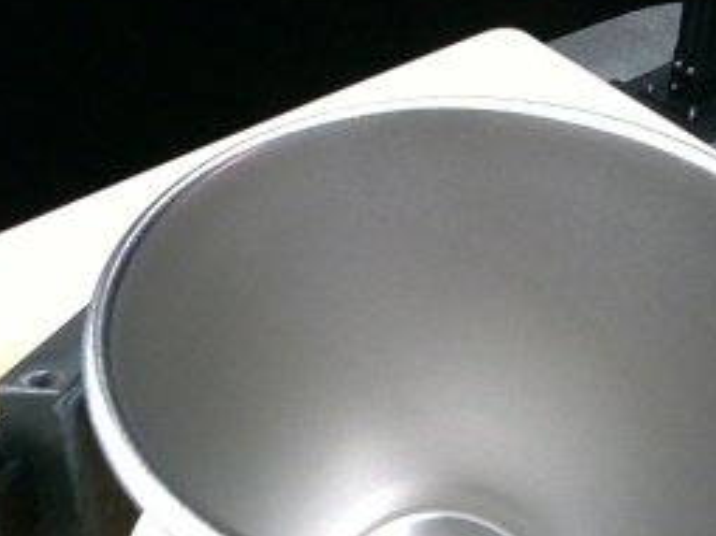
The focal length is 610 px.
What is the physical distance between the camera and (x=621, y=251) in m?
0.094

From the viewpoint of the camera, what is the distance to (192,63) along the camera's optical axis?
103.3 centimetres

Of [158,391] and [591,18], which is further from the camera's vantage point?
[591,18]

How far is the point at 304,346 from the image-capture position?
0.329ft

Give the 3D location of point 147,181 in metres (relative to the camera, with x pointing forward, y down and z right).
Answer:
(0.485, -0.069, -0.165)

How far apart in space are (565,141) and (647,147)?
1.2 centimetres

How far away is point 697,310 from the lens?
85mm

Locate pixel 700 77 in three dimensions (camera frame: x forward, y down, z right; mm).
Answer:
(1301, -422, 757)

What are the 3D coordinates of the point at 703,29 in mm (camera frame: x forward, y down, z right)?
(1241, -505, 730)

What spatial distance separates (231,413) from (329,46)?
3.668ft

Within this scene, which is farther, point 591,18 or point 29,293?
point 591,18

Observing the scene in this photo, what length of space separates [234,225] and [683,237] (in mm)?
66

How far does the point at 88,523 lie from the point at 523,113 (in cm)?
8.0

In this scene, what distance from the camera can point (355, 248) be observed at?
102 mm

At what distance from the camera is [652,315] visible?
0.298 ft

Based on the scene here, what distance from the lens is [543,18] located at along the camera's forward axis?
4.250 ft

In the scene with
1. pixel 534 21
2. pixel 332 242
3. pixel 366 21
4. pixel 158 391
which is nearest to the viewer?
pixel 158 391

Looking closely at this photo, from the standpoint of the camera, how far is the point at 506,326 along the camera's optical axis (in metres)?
0.106

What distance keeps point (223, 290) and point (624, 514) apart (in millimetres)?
69

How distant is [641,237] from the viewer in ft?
0.299

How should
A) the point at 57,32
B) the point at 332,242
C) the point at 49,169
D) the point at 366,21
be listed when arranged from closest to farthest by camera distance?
the point at 332,242 < the point at 57,32 < the point at 49,169 < the point at 366,21

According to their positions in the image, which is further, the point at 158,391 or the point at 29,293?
the point at 29,293

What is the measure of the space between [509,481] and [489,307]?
34mm
